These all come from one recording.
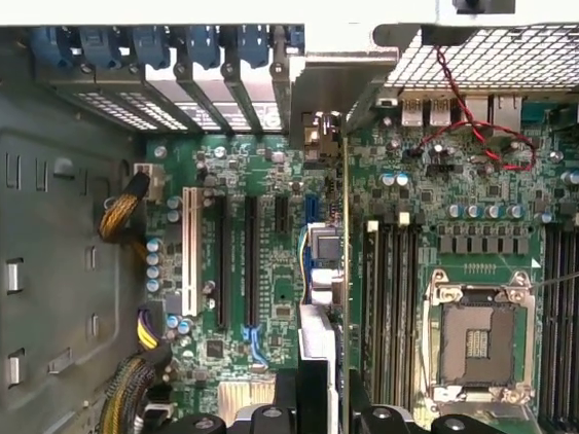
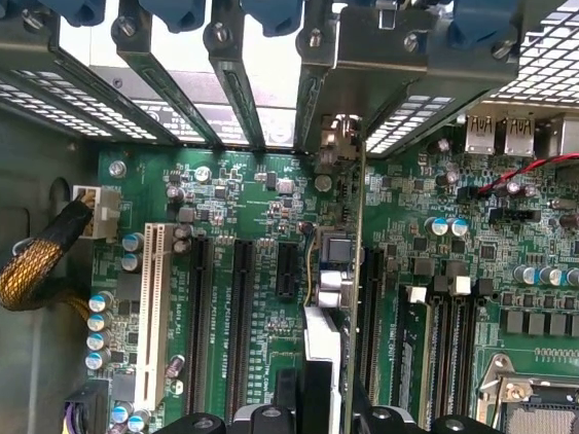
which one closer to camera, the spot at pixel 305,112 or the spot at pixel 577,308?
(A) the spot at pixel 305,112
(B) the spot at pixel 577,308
A

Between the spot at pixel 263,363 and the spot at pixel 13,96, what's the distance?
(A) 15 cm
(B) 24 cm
A

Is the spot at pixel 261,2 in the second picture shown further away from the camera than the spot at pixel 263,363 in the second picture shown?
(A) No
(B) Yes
A

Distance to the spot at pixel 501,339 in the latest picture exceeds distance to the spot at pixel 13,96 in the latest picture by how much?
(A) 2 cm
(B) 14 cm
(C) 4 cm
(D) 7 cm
D

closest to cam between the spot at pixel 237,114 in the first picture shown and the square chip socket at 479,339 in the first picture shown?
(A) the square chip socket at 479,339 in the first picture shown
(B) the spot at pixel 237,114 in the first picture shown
B

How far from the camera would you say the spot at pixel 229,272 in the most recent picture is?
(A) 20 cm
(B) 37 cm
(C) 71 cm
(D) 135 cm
A

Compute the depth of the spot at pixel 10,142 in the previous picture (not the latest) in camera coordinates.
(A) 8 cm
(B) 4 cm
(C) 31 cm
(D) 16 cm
D

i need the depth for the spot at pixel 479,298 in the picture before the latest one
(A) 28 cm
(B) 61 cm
A

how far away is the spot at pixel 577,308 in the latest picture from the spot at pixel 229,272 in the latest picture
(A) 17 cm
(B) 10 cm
A

